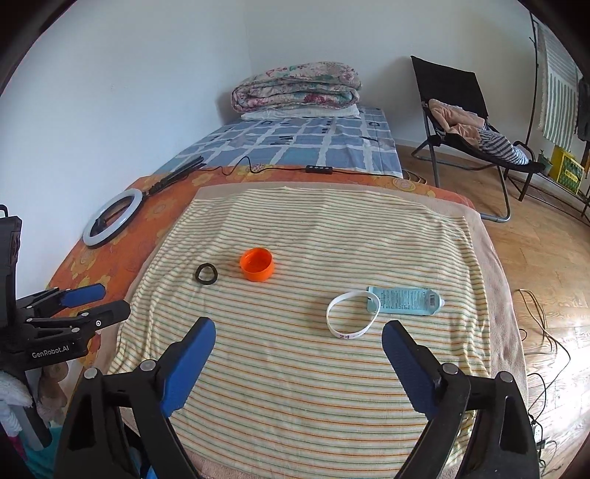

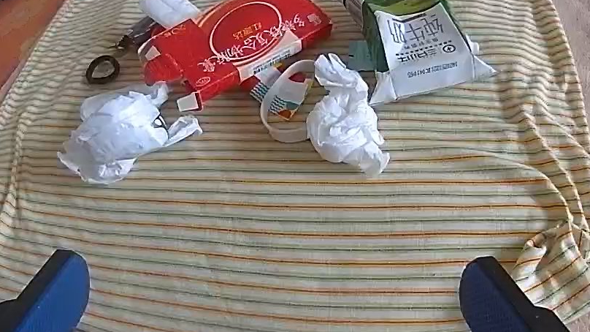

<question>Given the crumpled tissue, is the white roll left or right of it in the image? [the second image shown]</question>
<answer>Left.</answer>
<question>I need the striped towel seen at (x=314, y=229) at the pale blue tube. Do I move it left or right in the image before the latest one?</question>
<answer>Right.</answer>
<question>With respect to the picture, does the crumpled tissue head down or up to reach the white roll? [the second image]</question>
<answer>Up.</answer>
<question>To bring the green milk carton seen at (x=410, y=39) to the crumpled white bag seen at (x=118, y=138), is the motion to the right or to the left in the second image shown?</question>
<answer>Left.</answer>
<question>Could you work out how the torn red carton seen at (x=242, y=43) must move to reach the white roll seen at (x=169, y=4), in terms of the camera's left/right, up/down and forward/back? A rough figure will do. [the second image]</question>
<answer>Left: 0.07m, up: 0.05m, forward: 0.06m.</answer>
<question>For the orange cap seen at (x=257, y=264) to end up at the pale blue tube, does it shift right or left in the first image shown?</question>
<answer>Right.</answer>
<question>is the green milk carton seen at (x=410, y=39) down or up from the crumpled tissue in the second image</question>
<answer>Up.</answer>
